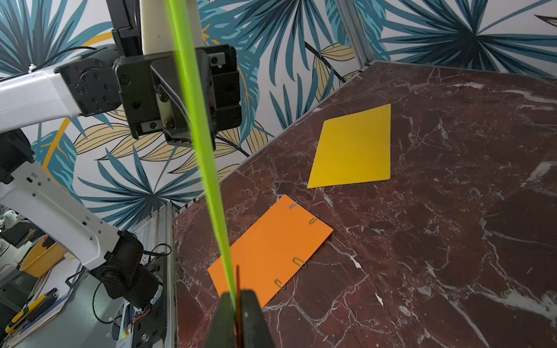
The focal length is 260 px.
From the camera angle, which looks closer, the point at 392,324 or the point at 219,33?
the point at 392,324

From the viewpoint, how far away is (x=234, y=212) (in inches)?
24.06

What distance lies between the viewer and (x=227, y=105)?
233mm

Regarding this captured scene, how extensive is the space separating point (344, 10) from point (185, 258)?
0.742 meters

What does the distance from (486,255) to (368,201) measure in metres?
0.153

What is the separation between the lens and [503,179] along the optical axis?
0.395 meters

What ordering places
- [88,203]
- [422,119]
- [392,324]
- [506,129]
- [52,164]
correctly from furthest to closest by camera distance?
1. [88,203]
2. [52,164]
3. [422,119]
4. [506,129]
5. [392,324]

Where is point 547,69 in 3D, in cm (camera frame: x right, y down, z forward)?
(42.1, -15.8, 48.8)

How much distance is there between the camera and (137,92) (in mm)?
194

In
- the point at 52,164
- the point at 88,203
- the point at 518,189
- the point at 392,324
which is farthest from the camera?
the point at 88,203

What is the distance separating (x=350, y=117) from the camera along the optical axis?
0.650 m

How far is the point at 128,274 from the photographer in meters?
0.455

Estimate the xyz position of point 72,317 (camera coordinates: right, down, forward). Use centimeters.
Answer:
(-51.4, 33.3, 61.0)

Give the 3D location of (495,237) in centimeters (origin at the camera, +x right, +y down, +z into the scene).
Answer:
(24.1, 6.5, 35.3)

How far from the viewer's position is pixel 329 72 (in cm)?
83.2

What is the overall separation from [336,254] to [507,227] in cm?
19.5

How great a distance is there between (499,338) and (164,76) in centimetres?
36.8

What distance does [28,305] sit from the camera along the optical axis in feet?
2.444

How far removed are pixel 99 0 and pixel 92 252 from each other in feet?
1.705

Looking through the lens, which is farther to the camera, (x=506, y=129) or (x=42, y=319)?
(x=42, y=319)

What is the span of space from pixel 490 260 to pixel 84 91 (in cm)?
48.1

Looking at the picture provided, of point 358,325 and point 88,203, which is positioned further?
point 88,203

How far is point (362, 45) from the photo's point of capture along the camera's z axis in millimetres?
802
